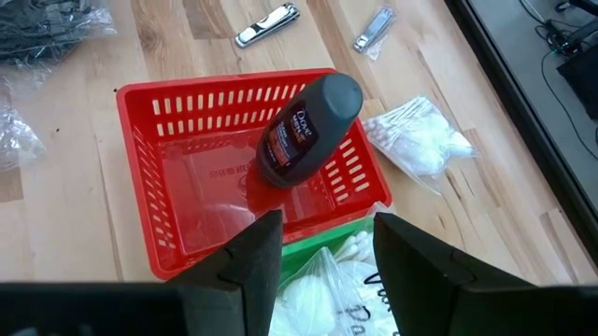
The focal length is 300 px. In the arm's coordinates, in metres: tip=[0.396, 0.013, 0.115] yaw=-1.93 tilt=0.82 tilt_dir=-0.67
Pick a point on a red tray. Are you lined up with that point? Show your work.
Red tray: at (141, 168)
Going straight down, the gripper lands at: (258, 261)
Error right in the picture ≈ -0.079 m
Error up in the picture ≈ 0.039 m
Picture right, in the arm's axes = (cos(yaw), sin(yaw)) = (cos(-1.93), sin(-1.93)) = (-0.352, -0.936)
Picture up, in the arm's axes = (-sin(yaw), cos(yaw)) = (0.936, -0.352)
Move = error right × picture right + error up × picture up = -0.079 × (-0.352, -0.936) + 0.039 × (0.936, -0.352) = (0.064, 0.060) m
Target = tip + move = (0.396, 0.013) + (0.064, 0.060) = (0.460, 0.073) m
Length of the move = √(0.064² + 0.060²) = 0.088 m
Lined up (within 0.02 m)? 0.088 ≥ 0.02, so no
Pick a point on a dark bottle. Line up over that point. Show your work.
Dark bottle: at (304, 130)
Going straight down, the gripper lands at: (258, 261)
Error right in the picture ≈ 0.005 m
Error up in the picture ≈ 0.061 m
Picture right, in the arm's axes = (cos(yaw), sin(yaw)) = (cos(-1.93), sin(-1.93)) = (-0.352, -0.936)
Picture up, in the arm's axes = (-sin(yaw), cos(yaw)) = (0.936, -0.352)
Move = error right × picture right + error up × picture up = 0.005 × (-0.352, -0.936) + 0.061 × (0.936, -0.352) = (0.055, -0.026) m
Target = tip + move = (0.396, 0.013) + (0.055, -0.026) = (0.451, -0.013) m
Length of the move = √(0.055² + (-0.026)²) = 0.061 m
Lined up before the move (within 0.02 m)? 0.061 ≥ 0.02, so no
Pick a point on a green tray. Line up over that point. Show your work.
Green tray: at (318, 247)
Going straight down, the gripper lands at: (258, 261)
Error right in the picture ≈ 0.026 m
Error up in the picture ≈ 0.003 m
Picture right, in the arm's axes = (cos(yaw), sin(yaw)) = (cos(-1.93), sin(-1.93)) = (-0.352, -0.936)
Picture up, in the arm's axes = (-sin(yaw), cos(yaw)) = (0.936, -0.352)
Move = error right × picture right + error up × picture up = 0.026 × (-0.352, -0.936) + 0.003 × (0.936, -0.352) = (-0.006, -0.025) m
Target = tip + move = (0.396, 0.013) + (-0.006, -0.025) = (0.390, -0.012) m
Length of the move = √((-0.006)² + (-0.025)²) = 0.026 m
Lined up before the move (within 0.02 m)? 0.026 ≥ 0.02, so no
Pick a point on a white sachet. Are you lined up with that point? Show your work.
White sachet: at (420, 140)
Going straight down, the gripper lands at: (258, 261)
Error right in the picture ≈ 0.133 m
Error up in the picture ≈ 0.107 m
Picture right, in the arm's axes = (cos(yaw), sin(yaw)) = (cos(-1.93), sin(-1.93)) = (-0.352, -0.936)
Picture up, in the arm's axes = (-sin(yaw), cos(yaw)) = (0.936, -0.352)
Move = error right × picture right + error up × picture up = 0.133 × (-0.352, -0.936) + 0.107 × (0.936, -0.352) = (0.053, -0.162) m
Target = tip + move = (0.396, 0.013) + (0.053, -0.162) = (0.449, -0.149) m
Length of the move = √(0.053² + (-0.162)²) = 0.170 m
Lined up (within 0.02 m)? 0.170 ≥ 0.02, so no
